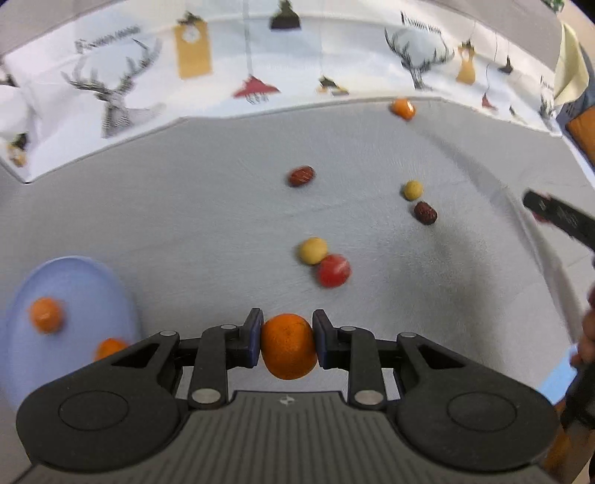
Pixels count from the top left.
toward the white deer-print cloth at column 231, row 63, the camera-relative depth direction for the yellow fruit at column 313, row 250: farther
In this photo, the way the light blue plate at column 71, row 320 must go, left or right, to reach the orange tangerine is right.
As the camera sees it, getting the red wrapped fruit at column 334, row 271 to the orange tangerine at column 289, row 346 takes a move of 4.1 centimetres left, 2.2 centimetres down and 13.6 centimetres back.
